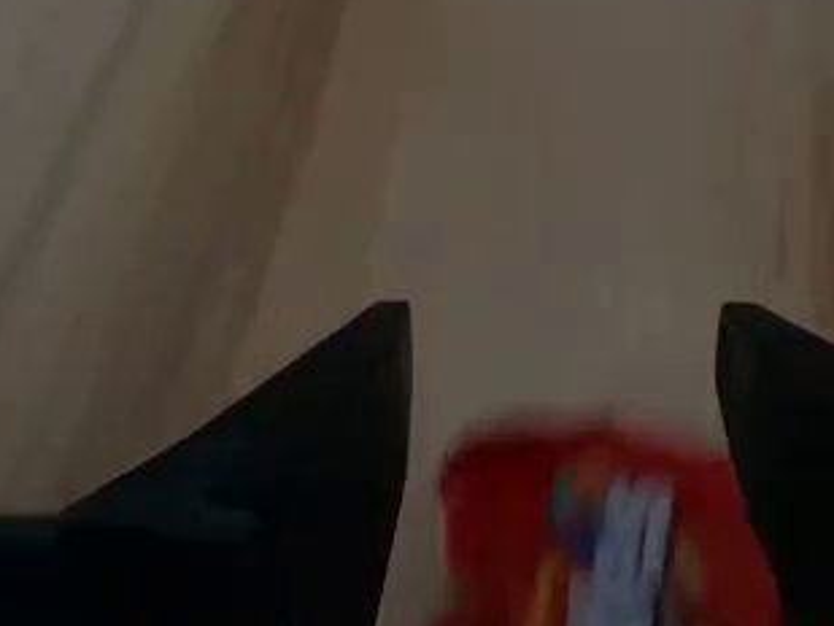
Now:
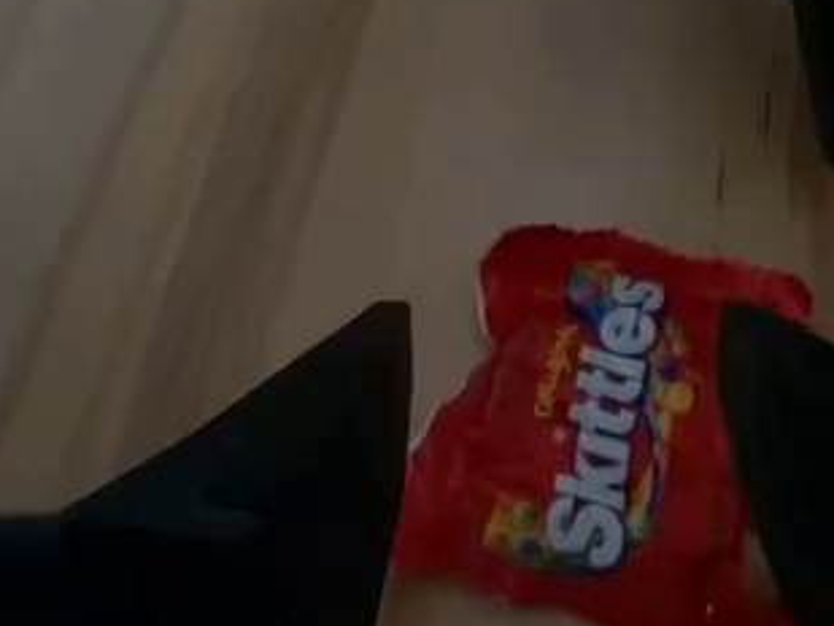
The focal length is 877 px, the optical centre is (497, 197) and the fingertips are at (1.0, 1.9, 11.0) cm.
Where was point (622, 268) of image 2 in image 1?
[616, 478]
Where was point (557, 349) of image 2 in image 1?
[540, 591]
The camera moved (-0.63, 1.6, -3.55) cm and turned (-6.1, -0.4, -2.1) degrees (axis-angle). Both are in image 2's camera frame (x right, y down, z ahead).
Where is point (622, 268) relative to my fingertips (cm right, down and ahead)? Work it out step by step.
Same point in image 1: (616, 478)
Lens distortion: small
With the camera's turn undone = (616, 478) rotated by (6.1, 0.4, 2.1) degrees = (610, 382)
Disparity in y = 382 − 268 = 114 px
Pixels from centre = 382 − 197 = 185 px
Depth = (focal length × move down − pixels from centre × move ahead) ÷ disparity = (877 × 1.6 − 185 × (-3.55)) ÷ 114 = (1403.2 − (-656.75)) ÷ 114 = 2059.95 ÷ 114 = 18.1 cm
Right of the camera = (x − centre x) × depth ÷ focal length = (622 − 497) × 18.1 ÷ 877 = 2.6 cm
Down from the camera = (y − centre y) × depth ÷ focal length = (268 − 197) × 18.1 ÷ 877 = 1.5 cm
From the fingertips = (right, down, depth) − fingertips = (2.6, 1.5, 18.1) − (1.0, 1.9, 11.0) = (1.6, -0.4, 7.1) cm
Would closing now pinch that exact spot? no
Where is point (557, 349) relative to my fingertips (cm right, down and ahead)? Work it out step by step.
Same point in image 1: (540, 591)
Lens distortion: small
With the camera's turn undone = (540, 591) rotated by (6.1, 0.4, 2.1) degrees = (532, 485)
Disparity in y = 485 − 349 = 136 px
Pixels from centre = 485 − 197 = 288 px
Depth = (focal length × move down − pixels from centre × move ahead) ÷ disparity = (877 × 1.6 − 288 × (-3.55)) ÷ 136 = (1403.2 − (-1022.4)) ÷ 136 = 2425.6 ÷ 136 = 17.8 cm
Right of the camera = (x − centre x) × depth ÷ focal length = (557 − 497) × 17.8 ÷ 877 = 1.2 cm
Down from the camera = (y − centre y) × depth ÷ focal length = (349 − 197) × 17.8 ÷ 877 = 3.1 cm
From the fingertips = (right, down, depth) − fingertips = (1.2, 3.1, 17.8) − (1.0, 1.9, 11.0) = (0.2, 1.2, 6.8) cm
Would closing now pinch that exact spot? no
